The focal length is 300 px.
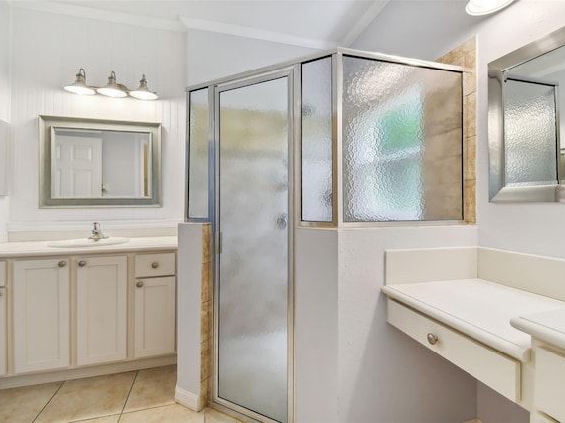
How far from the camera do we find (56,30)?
7.99ft

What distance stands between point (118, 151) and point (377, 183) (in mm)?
2208

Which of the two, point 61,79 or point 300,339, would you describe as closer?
point 300,339

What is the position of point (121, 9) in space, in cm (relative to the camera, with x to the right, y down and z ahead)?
(-129, -164, 243)

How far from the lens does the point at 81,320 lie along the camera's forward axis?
205 cm

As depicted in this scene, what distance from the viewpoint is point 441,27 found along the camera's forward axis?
1700 mm

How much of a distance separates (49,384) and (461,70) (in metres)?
3.22

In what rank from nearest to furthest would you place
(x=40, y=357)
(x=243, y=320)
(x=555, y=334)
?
(x=555, y=334) < (x=243, y=320) < (x=40, y=357)

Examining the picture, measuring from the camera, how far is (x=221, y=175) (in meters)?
1.71

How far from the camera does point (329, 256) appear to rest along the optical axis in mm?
1317

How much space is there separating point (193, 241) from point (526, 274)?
1640 mm

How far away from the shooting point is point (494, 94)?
54.6 inches

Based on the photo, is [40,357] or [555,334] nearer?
[555,334]

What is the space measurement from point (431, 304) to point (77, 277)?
216 centimetres

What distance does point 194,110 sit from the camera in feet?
6.03

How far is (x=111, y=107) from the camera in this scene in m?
2.56

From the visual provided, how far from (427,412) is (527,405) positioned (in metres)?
0.77

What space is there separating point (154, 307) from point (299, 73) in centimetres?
185

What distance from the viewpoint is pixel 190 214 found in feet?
6.04

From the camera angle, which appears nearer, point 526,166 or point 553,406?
point 553,406

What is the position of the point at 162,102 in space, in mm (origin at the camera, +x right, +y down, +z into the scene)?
(-1056, -963, 2653)

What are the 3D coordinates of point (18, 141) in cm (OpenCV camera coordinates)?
(-208, -55, 240)

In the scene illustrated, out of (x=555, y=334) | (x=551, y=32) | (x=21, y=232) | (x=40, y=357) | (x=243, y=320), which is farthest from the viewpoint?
(x=21, y=232)
